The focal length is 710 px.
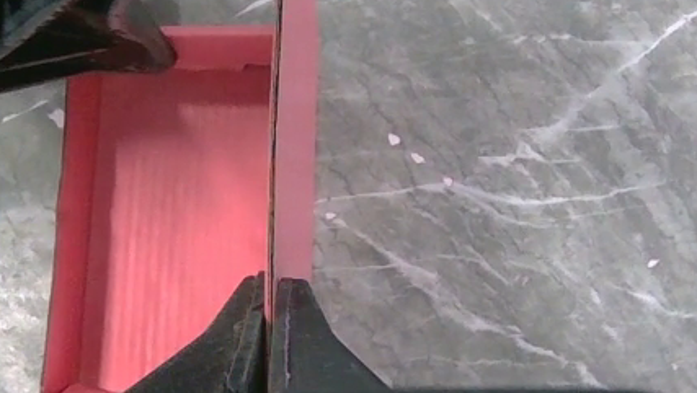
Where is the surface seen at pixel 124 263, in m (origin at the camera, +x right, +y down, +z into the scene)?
(-0.078, 0.023, 0.241)

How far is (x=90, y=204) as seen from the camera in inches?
9.45

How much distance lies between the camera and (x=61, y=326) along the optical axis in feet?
0.76

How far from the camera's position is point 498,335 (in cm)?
24.2

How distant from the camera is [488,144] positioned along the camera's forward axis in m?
0.26

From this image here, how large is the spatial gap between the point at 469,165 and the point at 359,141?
0.04 meters

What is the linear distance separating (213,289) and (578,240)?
127 mm

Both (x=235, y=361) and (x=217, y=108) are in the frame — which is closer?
(x=235, y=361)

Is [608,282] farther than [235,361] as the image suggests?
Yes

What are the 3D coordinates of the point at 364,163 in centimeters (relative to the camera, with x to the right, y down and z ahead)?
(0.5, -1.1, 25.3)

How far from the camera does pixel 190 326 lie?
23.9cm

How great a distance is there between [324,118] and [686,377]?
150 millimetres

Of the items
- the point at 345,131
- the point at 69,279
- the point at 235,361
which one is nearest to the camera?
the point at 235,361

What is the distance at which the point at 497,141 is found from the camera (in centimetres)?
25.6

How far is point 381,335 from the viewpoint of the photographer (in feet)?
0.79

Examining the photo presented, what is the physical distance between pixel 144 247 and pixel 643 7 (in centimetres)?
20.1

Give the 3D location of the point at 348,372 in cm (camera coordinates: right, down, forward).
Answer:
(0.0, 2.3, 9.2)

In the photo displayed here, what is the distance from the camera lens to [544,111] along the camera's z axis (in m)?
0.26

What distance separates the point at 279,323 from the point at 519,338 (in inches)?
5.85

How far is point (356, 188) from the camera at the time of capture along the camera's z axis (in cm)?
25.1

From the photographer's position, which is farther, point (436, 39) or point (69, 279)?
point (436, 39)

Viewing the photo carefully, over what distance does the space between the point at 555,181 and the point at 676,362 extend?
0.07 metres

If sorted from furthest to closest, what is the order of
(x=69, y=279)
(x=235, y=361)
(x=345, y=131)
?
(x=345, y=131) → (x=69, y=279) → (x=235, y=361)
